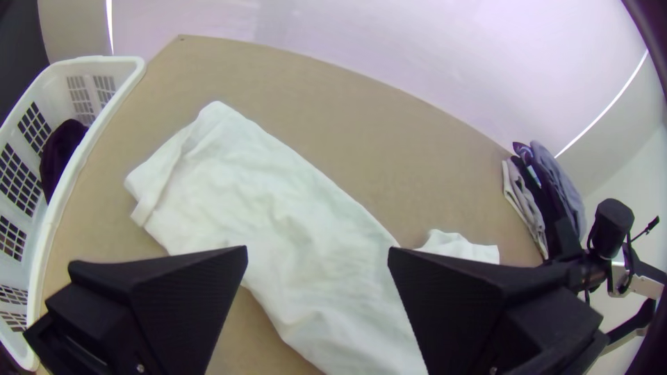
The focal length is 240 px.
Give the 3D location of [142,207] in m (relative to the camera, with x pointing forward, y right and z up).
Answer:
(0.191, -0.172, -0.015)

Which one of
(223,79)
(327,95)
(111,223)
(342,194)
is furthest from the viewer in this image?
(327,95)

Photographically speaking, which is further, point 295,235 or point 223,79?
point 223,79

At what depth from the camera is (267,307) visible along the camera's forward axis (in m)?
0.200

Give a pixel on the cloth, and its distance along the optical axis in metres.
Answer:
(278,209), 0.268 metres

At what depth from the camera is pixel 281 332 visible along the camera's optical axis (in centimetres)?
18.6

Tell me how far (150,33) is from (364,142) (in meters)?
0.699

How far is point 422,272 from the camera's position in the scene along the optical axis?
77 millimetres

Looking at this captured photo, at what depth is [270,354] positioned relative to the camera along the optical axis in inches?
7.56

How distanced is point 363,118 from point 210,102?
0.255 m

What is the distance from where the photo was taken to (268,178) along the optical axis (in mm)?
283

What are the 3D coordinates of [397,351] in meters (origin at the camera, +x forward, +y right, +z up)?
(0.157, 0.067, -0.131)

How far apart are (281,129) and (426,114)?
35.5 centimetres

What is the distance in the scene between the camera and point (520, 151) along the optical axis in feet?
1.532

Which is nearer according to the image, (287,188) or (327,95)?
(287,188)

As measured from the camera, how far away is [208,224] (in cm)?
23.2

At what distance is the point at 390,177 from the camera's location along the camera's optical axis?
13.88 inches

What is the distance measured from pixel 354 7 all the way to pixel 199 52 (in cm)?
36.7
